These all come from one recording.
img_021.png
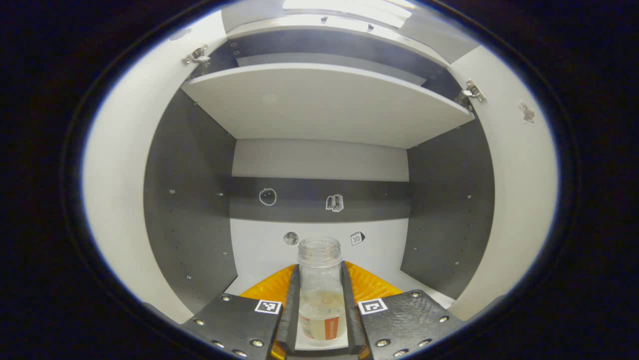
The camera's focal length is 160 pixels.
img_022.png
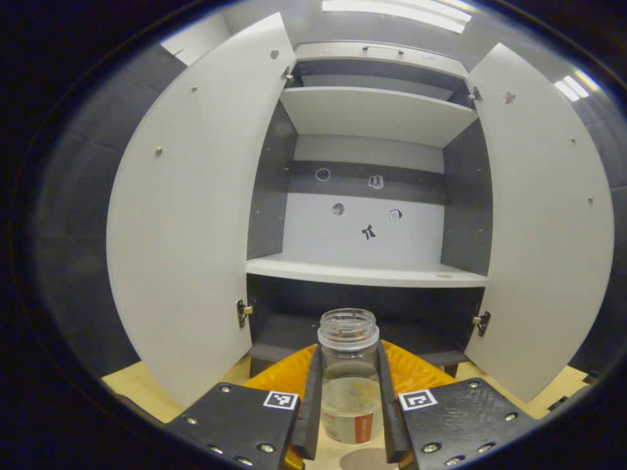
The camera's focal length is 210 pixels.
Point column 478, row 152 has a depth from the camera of 35.6 centimetres.
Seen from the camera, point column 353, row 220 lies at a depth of 62.8 centimetres.
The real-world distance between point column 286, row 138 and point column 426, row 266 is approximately 59.3 centimetres.
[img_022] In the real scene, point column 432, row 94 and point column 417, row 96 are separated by 22.9 centimetres, point to point.
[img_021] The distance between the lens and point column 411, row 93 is 17.7 centimetres.
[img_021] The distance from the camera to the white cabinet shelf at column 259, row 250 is 36.2 centimetres.
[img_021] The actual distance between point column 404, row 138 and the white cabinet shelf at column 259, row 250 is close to 49.9 centimetres.
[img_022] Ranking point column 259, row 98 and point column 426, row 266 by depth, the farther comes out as point column 426, row 266.
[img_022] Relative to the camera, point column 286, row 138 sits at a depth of 55.2 centimetres.
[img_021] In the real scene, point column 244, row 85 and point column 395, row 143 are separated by 39.9 centimetres, point to point.
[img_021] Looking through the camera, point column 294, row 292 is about 8.7 centimetres away.
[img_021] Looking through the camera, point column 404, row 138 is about 35.6 centimetres away.
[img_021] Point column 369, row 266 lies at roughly 39.4 centimetres from the camera.
